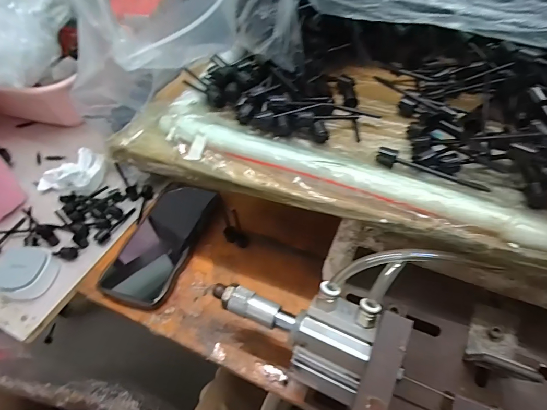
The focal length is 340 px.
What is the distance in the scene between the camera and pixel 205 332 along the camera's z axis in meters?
0.340

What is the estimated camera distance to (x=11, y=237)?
43.4 cm

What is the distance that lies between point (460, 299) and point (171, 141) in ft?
0.956

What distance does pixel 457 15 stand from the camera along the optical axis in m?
0.264

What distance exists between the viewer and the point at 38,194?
1.564ft

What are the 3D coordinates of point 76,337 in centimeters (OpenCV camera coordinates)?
(-60.3, 40.7, 106.8)

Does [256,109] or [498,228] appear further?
[256,109]

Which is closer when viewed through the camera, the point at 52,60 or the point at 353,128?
the point at 353,128

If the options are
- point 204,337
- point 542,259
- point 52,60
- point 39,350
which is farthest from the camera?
point 39,350

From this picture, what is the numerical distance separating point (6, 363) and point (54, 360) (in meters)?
0.406

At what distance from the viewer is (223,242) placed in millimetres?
409

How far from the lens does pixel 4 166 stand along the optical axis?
0.450 metres

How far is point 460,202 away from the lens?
0.233m

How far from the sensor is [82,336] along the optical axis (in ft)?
3.515

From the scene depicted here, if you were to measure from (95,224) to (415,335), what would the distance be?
385 millimetres

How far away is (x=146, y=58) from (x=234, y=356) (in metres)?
0.293

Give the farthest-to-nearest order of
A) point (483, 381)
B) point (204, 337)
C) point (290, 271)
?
point (290, 271), point (204, 337), point (483, 381)

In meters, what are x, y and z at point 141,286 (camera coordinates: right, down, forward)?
(-0.146, 0.090, 0.383)

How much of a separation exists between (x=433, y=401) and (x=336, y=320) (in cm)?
10.9

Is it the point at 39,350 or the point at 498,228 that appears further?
the point at 39,350

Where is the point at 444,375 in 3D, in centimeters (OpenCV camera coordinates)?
(13.9, 13.7, 26.9)

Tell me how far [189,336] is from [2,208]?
0.329m

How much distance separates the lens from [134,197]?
468mm
